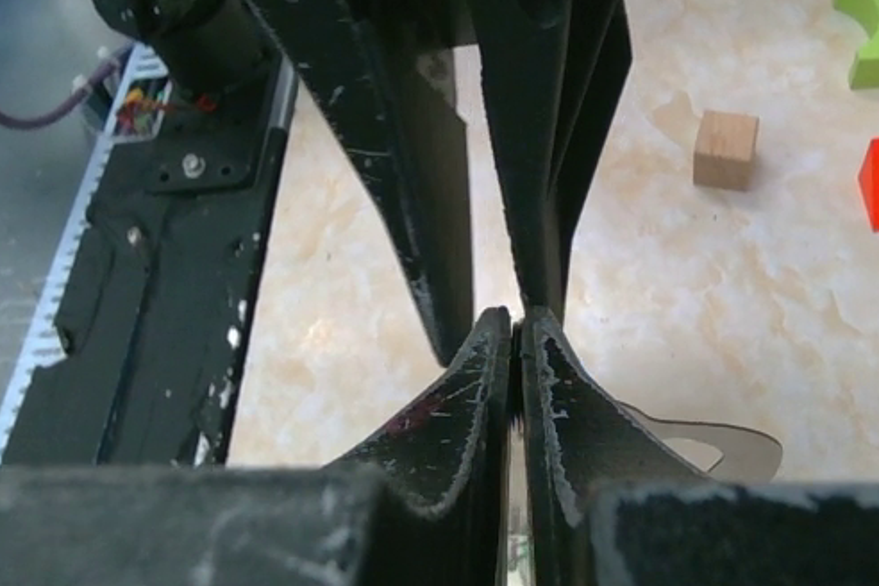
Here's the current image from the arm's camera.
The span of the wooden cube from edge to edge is 3.2 centimetres.
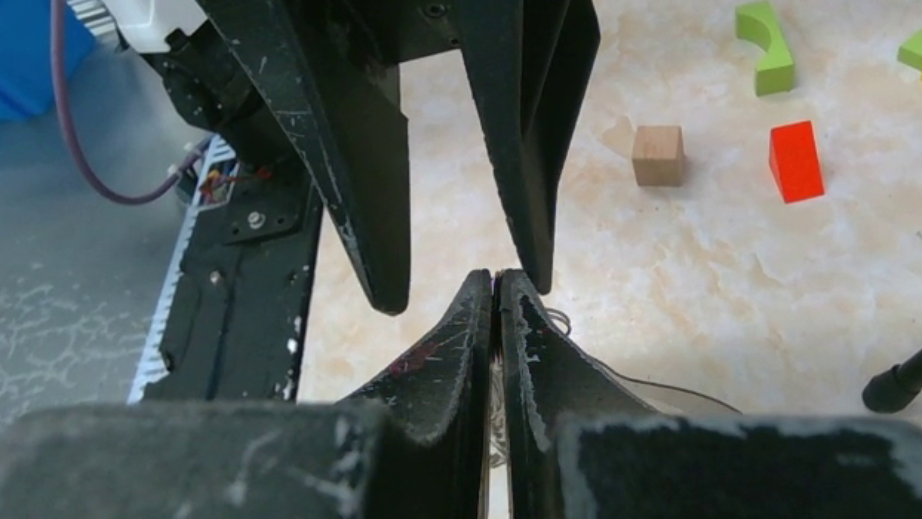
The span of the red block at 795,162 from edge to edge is 3.0 centimetres.
